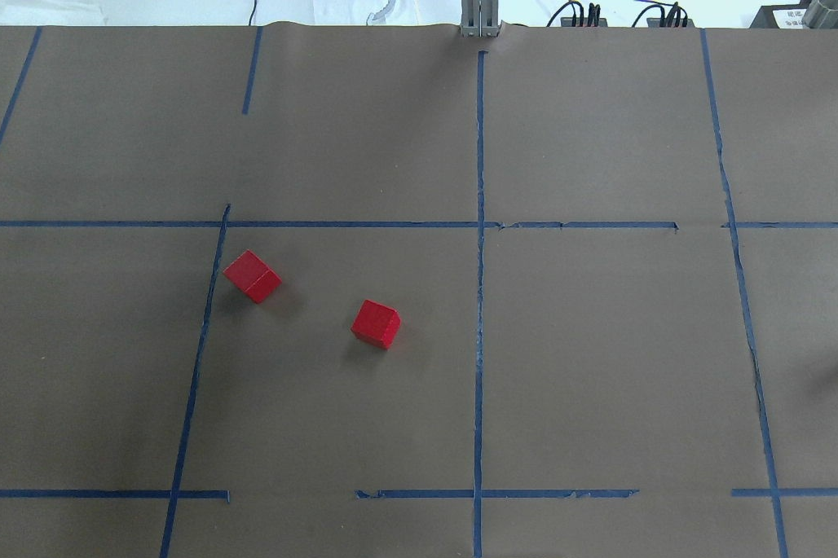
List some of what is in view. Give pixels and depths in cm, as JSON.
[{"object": "red block", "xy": [376, 323], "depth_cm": 78.8}, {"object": "red block far left side", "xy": [258, 281], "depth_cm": 80.7}, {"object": "aluminium frame post", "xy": [478, 19], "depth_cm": 98.9}]
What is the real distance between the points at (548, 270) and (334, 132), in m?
0.43
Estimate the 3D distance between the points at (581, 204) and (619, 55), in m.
0.31
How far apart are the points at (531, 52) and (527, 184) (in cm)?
27.4
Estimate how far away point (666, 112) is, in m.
0.98
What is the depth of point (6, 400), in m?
0.79
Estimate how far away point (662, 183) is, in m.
0.93
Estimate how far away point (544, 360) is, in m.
0.82
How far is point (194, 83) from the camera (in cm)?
99.0
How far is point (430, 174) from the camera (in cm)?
93.3
